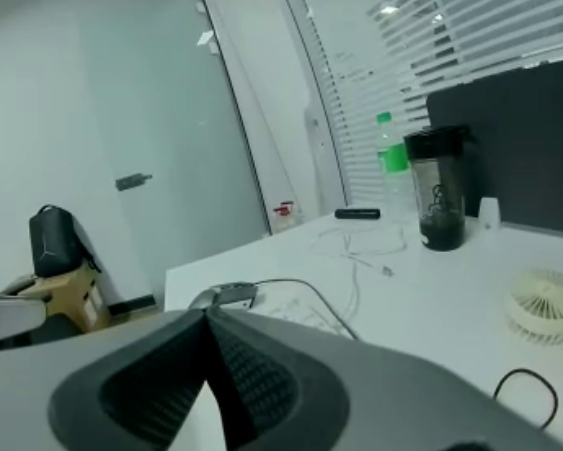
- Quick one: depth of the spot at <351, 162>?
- 2.6 ft
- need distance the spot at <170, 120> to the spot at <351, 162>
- 3.7 ft
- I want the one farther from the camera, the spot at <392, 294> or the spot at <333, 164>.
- The spot at <333, 164>
